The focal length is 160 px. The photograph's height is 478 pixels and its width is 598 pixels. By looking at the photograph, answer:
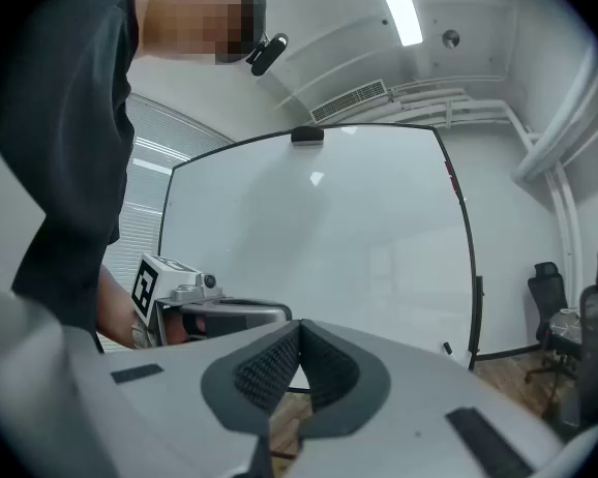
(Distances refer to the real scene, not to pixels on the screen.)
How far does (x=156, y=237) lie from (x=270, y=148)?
2.970 feet

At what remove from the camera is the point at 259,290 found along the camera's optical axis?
467 millimetres

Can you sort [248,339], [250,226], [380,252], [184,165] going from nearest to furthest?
[248,339] → [380,252] → [250,226] → [184,165]

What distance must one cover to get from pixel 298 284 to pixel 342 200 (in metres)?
0.288

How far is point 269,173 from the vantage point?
0.528m

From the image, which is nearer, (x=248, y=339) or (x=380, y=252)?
(x=248, y=339)

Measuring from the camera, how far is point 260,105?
4.905ft

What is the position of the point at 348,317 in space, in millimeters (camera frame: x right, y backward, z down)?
(141, -406, 223)

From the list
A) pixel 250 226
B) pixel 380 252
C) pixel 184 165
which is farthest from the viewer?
pixel 184 165

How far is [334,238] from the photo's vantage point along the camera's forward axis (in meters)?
0.452

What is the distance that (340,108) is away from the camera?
4.708 feet

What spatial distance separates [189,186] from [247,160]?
30.1 cm

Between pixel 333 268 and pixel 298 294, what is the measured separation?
5.06 inches

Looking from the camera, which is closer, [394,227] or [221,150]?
[394,227]

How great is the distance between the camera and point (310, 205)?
0.481m

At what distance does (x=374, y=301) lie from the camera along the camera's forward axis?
0.400 m

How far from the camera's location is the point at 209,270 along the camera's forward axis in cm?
51.4

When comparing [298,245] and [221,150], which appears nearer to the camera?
[298,245]

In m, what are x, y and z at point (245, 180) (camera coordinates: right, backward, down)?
(-0.197, -0.542, -0.217)

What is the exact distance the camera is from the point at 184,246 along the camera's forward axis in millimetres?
554

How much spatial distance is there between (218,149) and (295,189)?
43.7 centimetres

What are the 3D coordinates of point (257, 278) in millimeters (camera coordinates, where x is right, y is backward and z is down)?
(-133, -475, 126)

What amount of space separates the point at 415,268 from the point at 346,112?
6.172 ft
